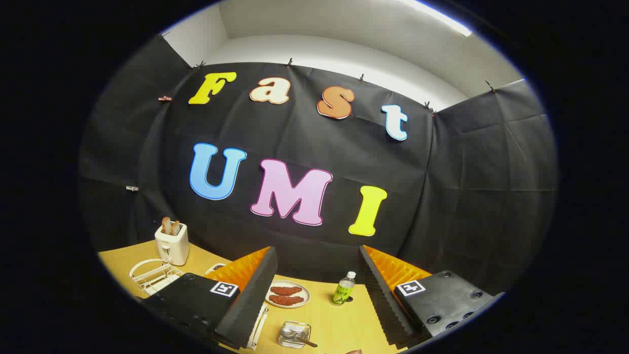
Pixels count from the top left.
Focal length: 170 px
1. Tell me how far into the scene the surface at (324, 195) sits, measured from the camera.
Around 775 millimetres
2. distance from camera to the plate @ (288, 294)?
Around 471 millimetres
3. Compute the depth of the surface at (268, 135) in camera coordinates.
Around 777 millimetres
4. Please report the distance between the lens and the surface at (268, 108).
Around 792 millimetres
5. How far is the surface at (212, 243) from where the picture was taken?
Around 687 millimetres
